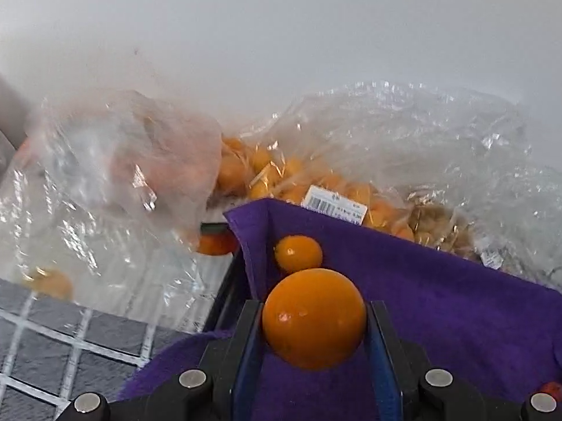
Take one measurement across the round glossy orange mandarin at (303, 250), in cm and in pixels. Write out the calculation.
Physical span ≈ 3.5 cm
Opposite edges: (275, 257), (321, 247)
Span in the image = sqrt((321 - 275)^2 + (257 - 247)^2) = 47 px
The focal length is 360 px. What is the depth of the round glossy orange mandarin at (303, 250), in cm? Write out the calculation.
Depth = focal length * physical span / span in the image = 360 * 3.5 / 47 = 26.8 cm
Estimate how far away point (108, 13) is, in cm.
29.6
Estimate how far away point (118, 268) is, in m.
0.212
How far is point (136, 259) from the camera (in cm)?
21.9
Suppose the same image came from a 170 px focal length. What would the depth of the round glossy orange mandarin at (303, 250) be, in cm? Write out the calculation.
Depth = focal length * physical span / span in the image = 170 * 3.5 / 47 = 12.7 cm
